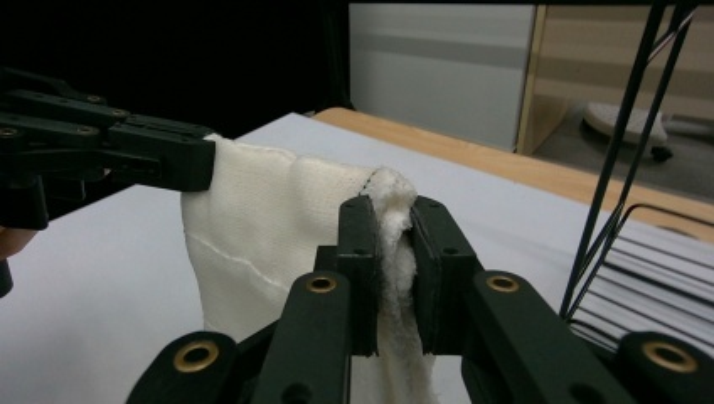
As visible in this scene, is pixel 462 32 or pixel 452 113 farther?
pixel 452 113

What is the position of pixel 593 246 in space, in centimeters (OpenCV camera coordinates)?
(18.0, 3.4, 27.6)

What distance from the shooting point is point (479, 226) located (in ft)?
1.187

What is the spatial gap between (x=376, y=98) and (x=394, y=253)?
1.842 metres

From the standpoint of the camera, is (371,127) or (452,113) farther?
(452,113)

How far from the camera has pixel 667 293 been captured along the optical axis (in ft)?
0.905

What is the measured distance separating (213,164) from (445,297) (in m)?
0.122

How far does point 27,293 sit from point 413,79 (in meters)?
1.555

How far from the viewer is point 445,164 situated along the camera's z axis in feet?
1.529

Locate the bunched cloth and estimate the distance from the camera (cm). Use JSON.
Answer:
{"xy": [270, 228], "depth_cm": 14.4}

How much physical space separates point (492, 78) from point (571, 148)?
54.3 cm

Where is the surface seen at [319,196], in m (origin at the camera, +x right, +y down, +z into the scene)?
(-0.012, -0.002, 0.123)

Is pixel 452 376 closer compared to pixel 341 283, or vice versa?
pixel 341 283

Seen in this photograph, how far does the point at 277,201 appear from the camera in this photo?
14.1cm

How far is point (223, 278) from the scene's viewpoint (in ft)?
0.548

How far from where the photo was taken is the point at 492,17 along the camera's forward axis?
51.05 inches

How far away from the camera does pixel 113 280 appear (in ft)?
1.170

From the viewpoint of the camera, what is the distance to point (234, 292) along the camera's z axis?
0.543ft
